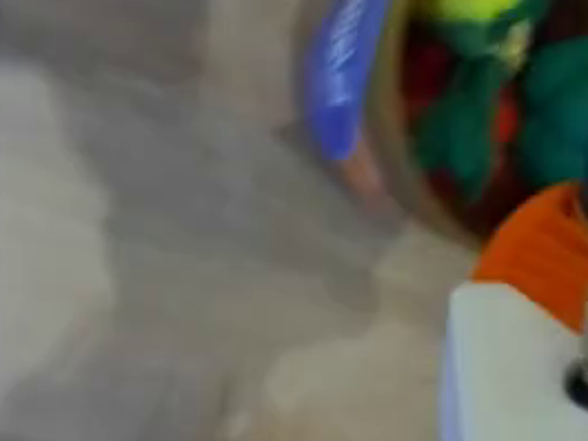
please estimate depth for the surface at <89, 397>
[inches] 12.8 inches
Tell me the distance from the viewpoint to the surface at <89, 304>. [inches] 12.7 inches
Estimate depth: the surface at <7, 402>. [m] 0.315 meters
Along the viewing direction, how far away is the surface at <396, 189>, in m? 0.276 meters
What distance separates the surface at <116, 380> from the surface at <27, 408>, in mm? 32 millimeters
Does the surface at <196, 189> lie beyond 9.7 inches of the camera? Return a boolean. True
